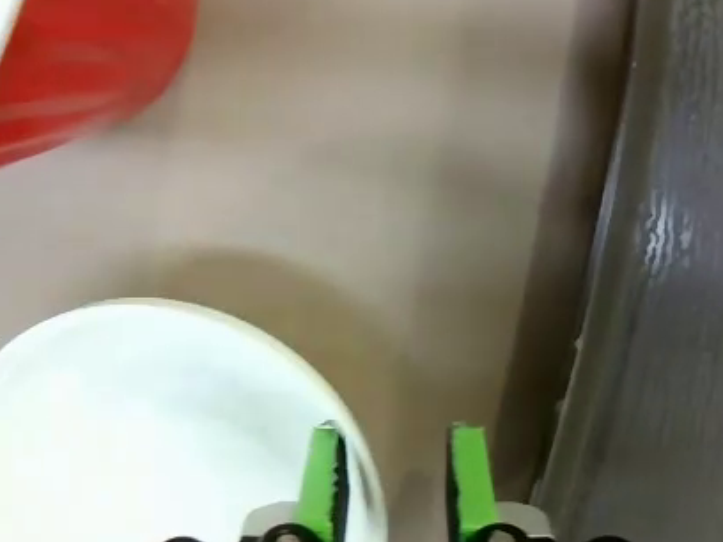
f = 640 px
The image puts the small round white bowl at <135, 473> at a depth of 177 mm.
The camera sees point <57, 121> at a depth of 113 mm.
Point <449, 160> is at a depth of 167 mm.
Point <155, 139> appears at a camera distance of 175 mm.
